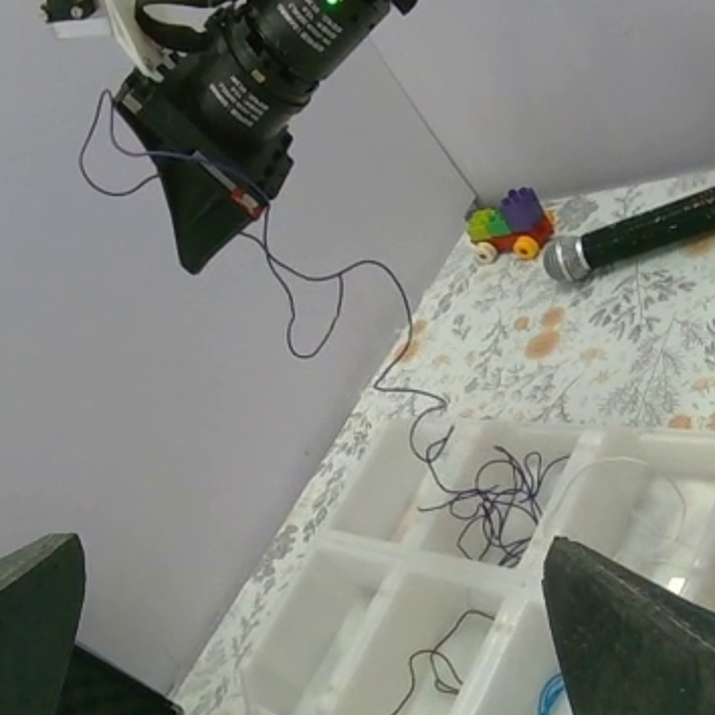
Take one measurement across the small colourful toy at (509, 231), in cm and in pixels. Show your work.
Actual size ≈ 10.3 cm
Endpoints: (475, 252), (547, 210)
Apparent size = √((547 − 475)² + (252 − 210)²) = 83 px
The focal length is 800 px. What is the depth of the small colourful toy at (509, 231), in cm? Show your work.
Distance from the camera = focal length × actual size / apparent size = 800 × 10.3 / 83 = 99.3 cm
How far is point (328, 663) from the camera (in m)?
0.754
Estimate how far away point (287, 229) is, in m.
0.942
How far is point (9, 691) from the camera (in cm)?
11.4
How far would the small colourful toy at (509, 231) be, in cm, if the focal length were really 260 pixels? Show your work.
Distance from the camera = focal length × actual size / apparent size = 260 × 10.3 / 83 = 32.3 cm
